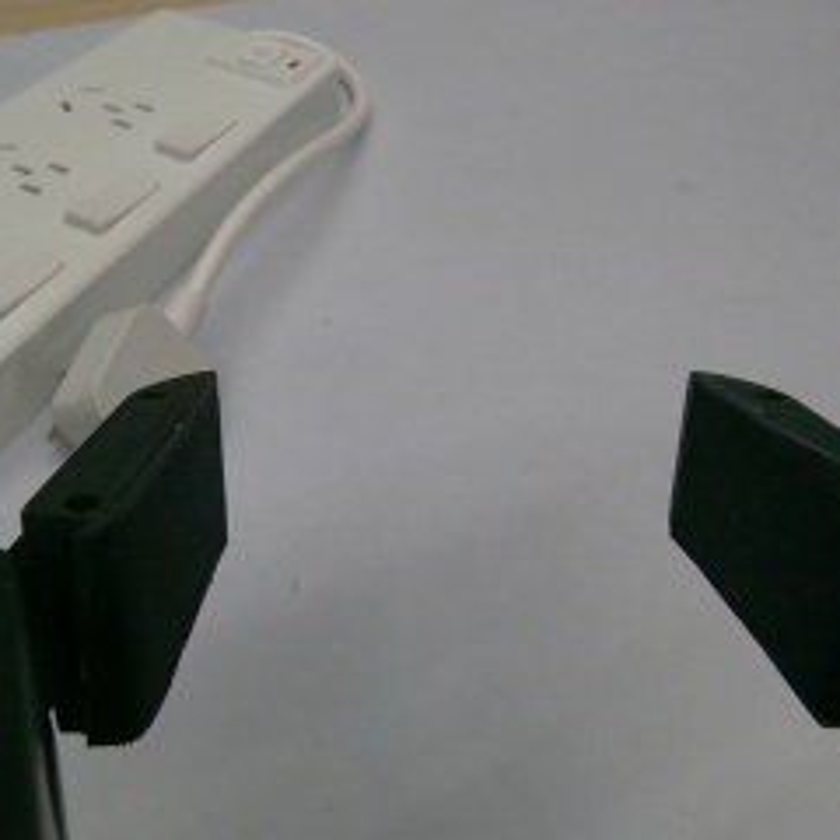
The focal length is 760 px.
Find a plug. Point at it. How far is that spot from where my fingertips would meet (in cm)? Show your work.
Where the fingertips would meet: at (467, 470), depth ≈ 11.4 cm
Plug: at (138, 351), depth ≈ 18.3 cm
Forward = object depth - fingertip depth = 18.3 - 11.4 = 6.9 cm
Right of the fingertips ≈ -7.3 cm
Down from the fingertips ≈ -2.4 cm
Straight-line distance = sqrt(forward^2 + right^2 + down^2) = sqrt(6.9^2 + (-7.3)^2 + (-2.4)^2) = 10.3 cm
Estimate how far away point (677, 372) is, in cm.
23.2
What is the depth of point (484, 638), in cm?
17.6
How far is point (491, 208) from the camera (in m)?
0.279
